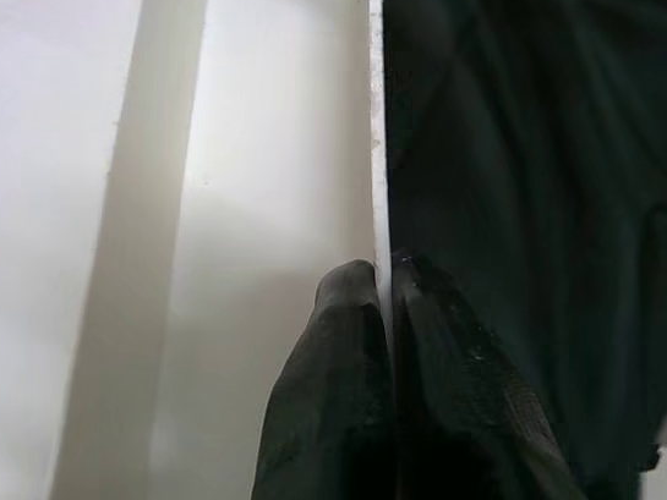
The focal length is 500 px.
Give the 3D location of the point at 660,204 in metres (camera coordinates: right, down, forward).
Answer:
(0.102, -0.014, 0.154)

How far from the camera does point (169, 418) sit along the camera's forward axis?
0.419 ft

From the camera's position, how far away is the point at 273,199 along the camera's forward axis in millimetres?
153

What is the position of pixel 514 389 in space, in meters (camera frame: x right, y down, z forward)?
(0.022, 0.017, 0.062)

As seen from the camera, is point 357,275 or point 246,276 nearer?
point 357,275

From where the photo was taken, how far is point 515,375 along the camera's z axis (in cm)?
6.4

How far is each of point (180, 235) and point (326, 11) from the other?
3.67 inches

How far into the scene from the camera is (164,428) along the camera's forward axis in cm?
12.7

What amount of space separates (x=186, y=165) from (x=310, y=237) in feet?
0.15

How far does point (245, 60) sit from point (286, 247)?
0.07 metres

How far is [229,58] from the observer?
0.17 m

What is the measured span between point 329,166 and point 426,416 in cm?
10.4

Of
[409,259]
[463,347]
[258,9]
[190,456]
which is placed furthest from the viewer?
[258,9]

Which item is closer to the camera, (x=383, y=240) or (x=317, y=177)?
(x=383, y=240)

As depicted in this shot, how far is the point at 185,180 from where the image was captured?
155mm

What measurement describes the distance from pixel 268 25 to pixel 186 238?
83 mm

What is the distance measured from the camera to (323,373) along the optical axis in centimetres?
6.2

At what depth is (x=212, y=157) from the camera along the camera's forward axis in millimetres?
158

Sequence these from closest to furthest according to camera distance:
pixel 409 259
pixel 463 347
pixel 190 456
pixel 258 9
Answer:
1. pixel 463 347
2. pixel 409 259
3. pixel 190 456
4. pixel 258 9

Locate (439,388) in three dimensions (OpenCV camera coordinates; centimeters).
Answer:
(1.3, 1.7, 6.1)

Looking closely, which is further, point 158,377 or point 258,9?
point 258,9

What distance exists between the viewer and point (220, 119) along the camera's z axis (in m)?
0.16

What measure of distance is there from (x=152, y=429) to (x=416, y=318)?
8.9cm
